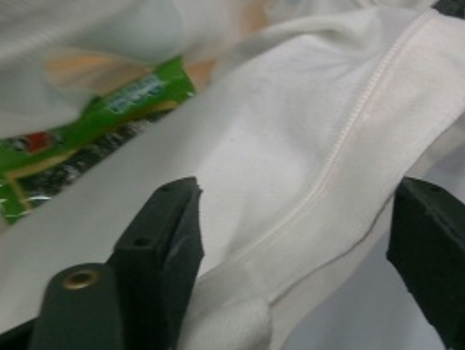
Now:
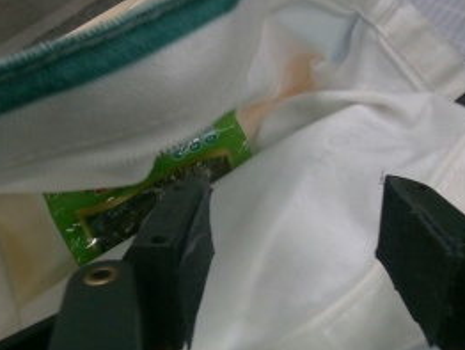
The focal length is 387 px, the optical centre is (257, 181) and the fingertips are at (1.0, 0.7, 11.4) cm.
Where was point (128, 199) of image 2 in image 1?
[66, 159]
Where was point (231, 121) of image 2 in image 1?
[178, 71]
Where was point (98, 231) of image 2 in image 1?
[32, 192]
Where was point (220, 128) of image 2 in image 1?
[166, 79]
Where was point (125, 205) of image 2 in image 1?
[63, 164]
